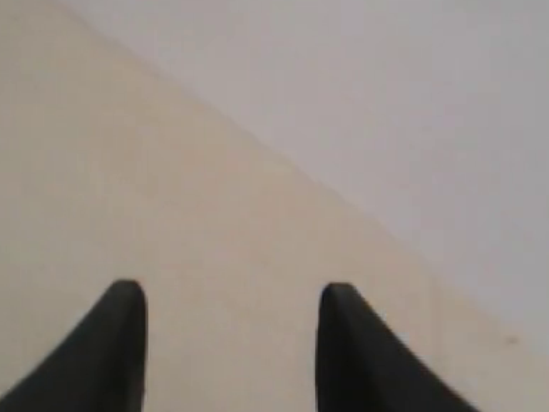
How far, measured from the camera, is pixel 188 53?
19.88 inches

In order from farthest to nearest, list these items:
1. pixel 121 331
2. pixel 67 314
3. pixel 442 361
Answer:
1. pixel 442 361
2. pixel 67 314
3. pixel 121 331

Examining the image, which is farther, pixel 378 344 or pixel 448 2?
pixel 448 2

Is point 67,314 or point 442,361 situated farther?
point 442,361

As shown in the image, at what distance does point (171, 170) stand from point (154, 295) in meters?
0.102

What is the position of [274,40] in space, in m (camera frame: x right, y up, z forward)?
(0.000, 0.114, 0.477)

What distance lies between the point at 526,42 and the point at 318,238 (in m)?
0.234

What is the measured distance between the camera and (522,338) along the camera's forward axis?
709 mm

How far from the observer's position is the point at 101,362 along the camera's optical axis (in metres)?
0.089

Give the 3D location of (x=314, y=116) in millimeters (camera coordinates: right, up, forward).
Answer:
(30, 68, 528)

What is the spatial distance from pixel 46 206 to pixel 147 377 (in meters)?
0.340

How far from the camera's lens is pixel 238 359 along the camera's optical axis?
477 mm

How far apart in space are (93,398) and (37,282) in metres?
0.341

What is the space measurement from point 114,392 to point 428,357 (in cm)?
56.4

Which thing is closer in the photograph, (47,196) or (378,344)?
(378,344)

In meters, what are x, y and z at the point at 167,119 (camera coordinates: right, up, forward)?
(-0.082, 0.067, 0.532)

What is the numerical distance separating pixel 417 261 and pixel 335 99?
211 mm

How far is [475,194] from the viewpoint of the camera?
0.561m

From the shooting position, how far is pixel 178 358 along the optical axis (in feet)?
1.460

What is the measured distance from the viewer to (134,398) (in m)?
0.102

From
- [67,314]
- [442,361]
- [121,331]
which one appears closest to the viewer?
[121,331]

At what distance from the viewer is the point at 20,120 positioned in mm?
442

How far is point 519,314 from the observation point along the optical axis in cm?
67.5
